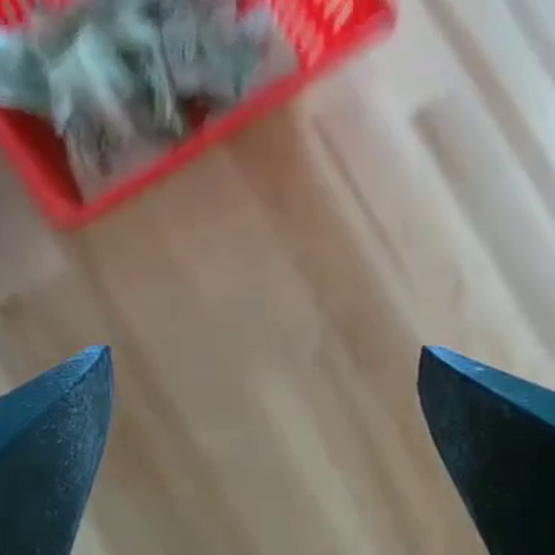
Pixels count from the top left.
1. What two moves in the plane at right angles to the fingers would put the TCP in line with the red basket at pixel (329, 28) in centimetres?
Move the gripper 3.4 centimetres right and 8.1 centimetres up.
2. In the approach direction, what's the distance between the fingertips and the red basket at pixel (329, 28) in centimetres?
The red basket at pixel (329, 28): 13.9 centimetres.
